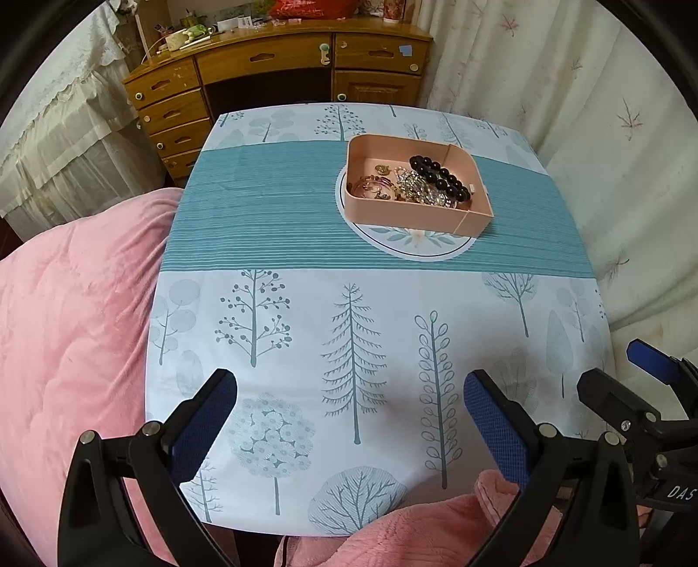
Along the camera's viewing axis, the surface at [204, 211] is 31 centimeters out.
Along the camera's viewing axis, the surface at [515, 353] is 26 centimeters out.
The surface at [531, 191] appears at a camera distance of 36 centimeters.
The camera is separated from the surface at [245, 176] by 34 centimeters.
